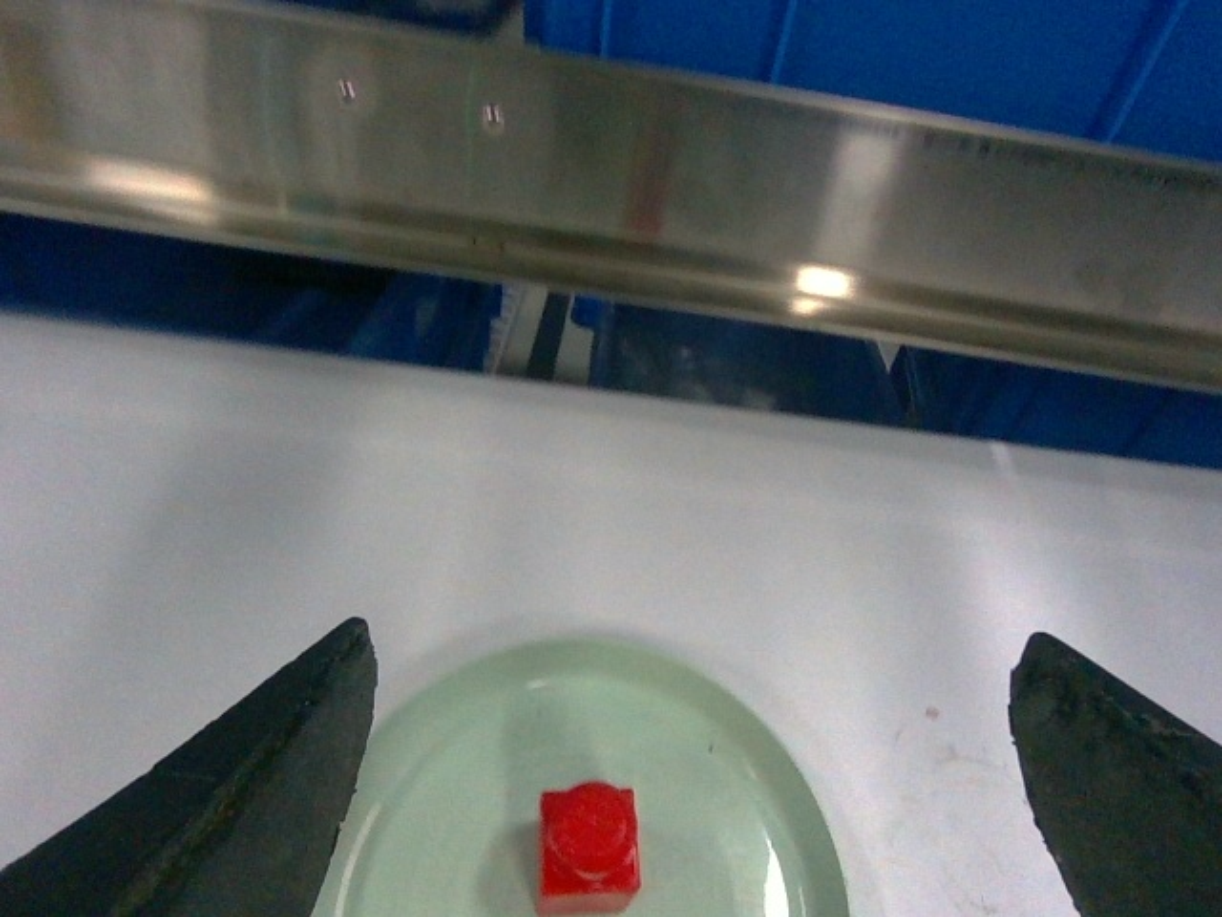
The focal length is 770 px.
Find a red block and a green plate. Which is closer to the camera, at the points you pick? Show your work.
Red block: pixel (589, 839), depth ~ 22.8 cm
Green plate: pixel (764, 763), depth ~ 29.6 cm
Depths: 22.8 < 29.6
Closer: red block
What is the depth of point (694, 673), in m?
0.308
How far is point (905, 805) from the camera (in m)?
0.301
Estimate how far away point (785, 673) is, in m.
0.333
